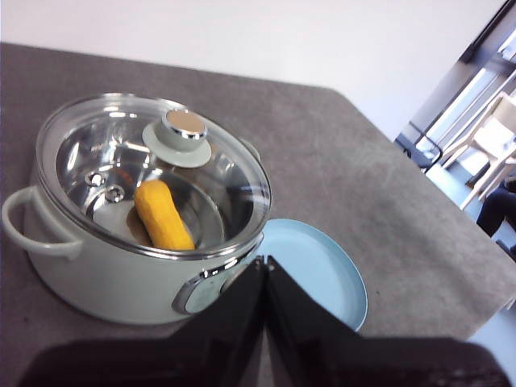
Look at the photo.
1. Would you disagree or agree with calling it a mistake to say the yellow corn is left of the gripper from the camera's view?
disagree
2. If the photo is trimmed a little at a time from the top, which of the lid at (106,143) or the yellow corn gets cut off first?
the lid
3. Coming at the yellow corn from the side opposite the gripper: is that from the left or right in the image?
left
